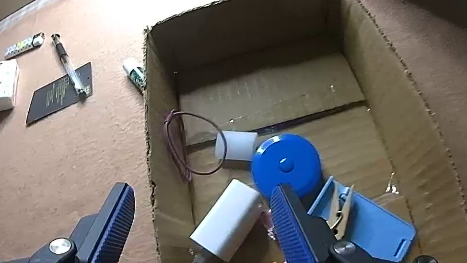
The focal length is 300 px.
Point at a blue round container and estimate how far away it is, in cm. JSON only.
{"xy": [289, 160], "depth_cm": 19.9}
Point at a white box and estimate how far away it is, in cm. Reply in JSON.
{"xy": [4, 73], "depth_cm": 33.8}
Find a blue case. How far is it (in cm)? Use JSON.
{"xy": [385, 235], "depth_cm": 15.6}
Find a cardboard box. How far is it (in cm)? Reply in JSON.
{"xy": [294, 58], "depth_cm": 25.1}
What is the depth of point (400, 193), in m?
0.172
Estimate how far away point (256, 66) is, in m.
0.258
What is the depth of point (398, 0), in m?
0.261
